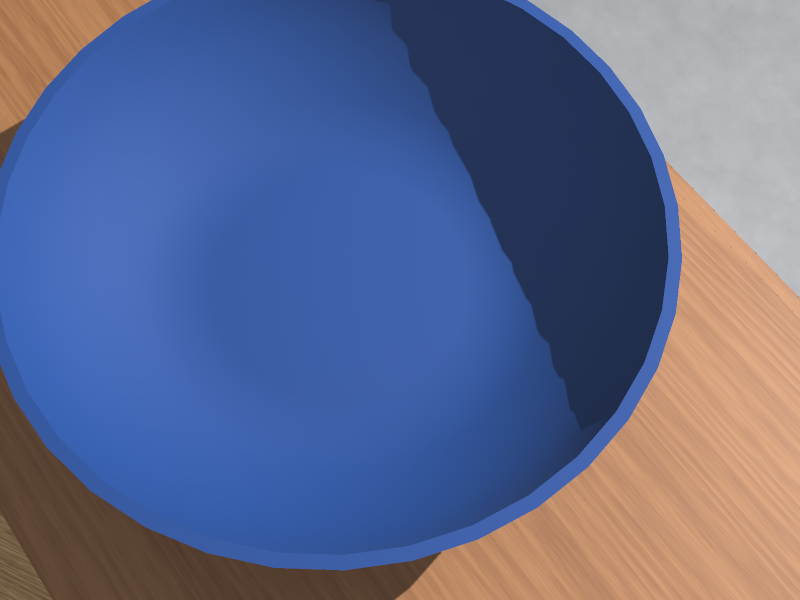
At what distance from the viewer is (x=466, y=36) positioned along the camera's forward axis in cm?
28.4

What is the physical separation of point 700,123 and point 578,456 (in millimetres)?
1687

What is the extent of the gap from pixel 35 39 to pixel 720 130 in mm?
1638

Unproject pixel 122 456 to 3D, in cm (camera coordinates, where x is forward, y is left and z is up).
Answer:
(23.7, 5.9, -3.4)

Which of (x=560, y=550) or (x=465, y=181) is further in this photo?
(x=465, y=181)

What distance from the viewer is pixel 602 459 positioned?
0.858ft

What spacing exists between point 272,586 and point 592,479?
0.078 metres

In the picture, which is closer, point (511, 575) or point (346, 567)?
point (346, 567)

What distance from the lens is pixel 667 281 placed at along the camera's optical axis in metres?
0.242

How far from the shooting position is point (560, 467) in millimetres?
225

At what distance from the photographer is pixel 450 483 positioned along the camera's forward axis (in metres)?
0.242

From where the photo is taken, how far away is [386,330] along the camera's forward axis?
0.271 meters

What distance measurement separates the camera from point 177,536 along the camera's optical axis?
0.714ft

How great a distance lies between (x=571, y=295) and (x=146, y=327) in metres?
0.103

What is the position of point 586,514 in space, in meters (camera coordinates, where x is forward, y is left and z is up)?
(0.256, -0.043, -0.050)

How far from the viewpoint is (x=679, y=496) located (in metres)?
0.258

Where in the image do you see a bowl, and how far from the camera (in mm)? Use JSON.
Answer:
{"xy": [333, 271], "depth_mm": 278}

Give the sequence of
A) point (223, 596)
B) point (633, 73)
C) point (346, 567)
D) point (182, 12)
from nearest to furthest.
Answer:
point (346, 567), point (223, 596), point (182, 12), point (633, 73)
